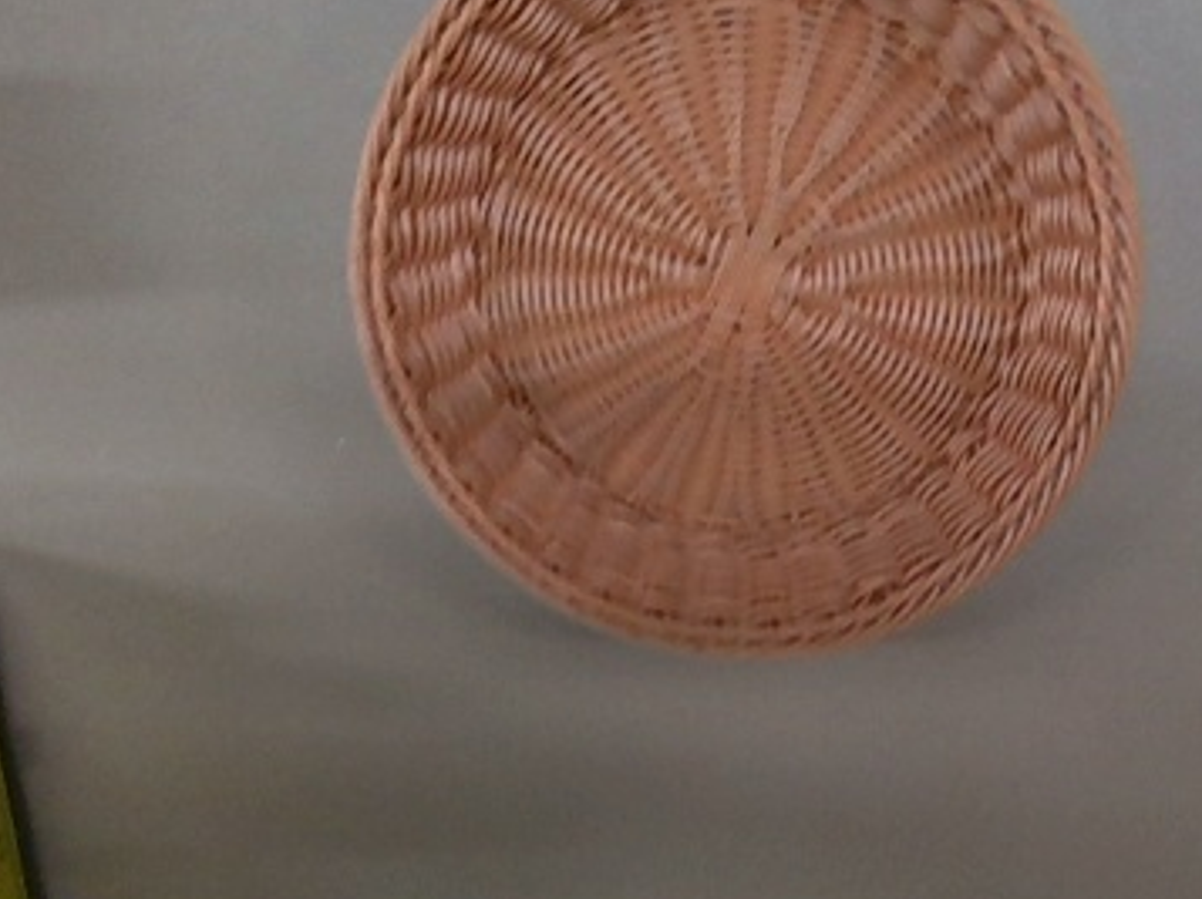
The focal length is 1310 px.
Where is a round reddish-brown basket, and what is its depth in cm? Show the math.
Position in the image: (745, 220)
Edges: (355, 254), (1139, 254)
Size in the image = 1139 - 355 = 784 px
Real size ≈ 28.9 cm
Depth = focal length * real size / size in the image = 1310 * 28.9 / 784 = 48.3 cm
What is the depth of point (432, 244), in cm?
50.5
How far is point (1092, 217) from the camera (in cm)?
48.2
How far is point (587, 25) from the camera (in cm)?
49.0
